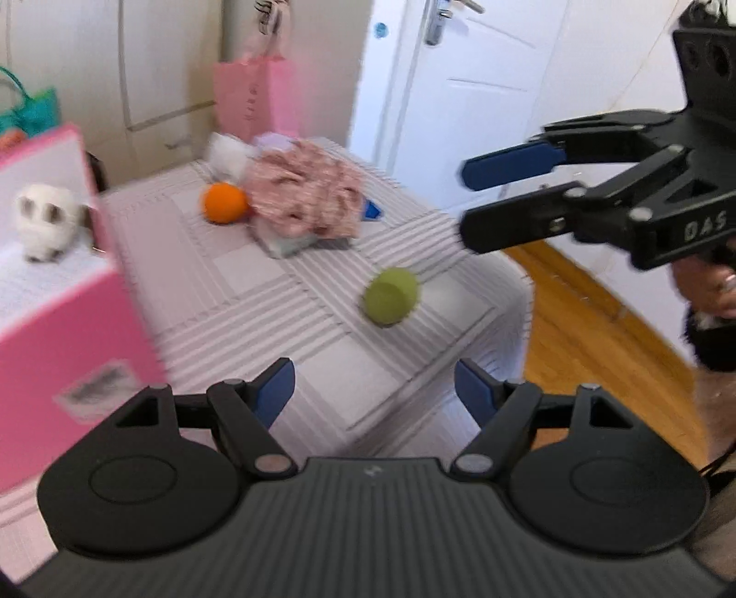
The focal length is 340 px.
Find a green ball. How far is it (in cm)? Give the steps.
Location: (390, 297)
Endpoints: (370, 320), (413, 272)
Apparent size = √((413 - 370)² + (320 - 272)²) = 64 px
Real size ≈ 5.0 cm
Depth = focal length × real size / apparent size = 340 × 5.0 / 64 = 26.6 cm
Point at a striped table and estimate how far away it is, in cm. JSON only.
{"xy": [276, 295], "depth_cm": 27.5}
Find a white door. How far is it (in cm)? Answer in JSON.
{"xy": [482, 92], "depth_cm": 90.2}
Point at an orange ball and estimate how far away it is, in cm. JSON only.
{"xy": [224, 203], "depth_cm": 30.0}
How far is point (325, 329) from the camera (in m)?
0.261
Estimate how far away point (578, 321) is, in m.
1.271
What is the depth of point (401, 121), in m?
0.774
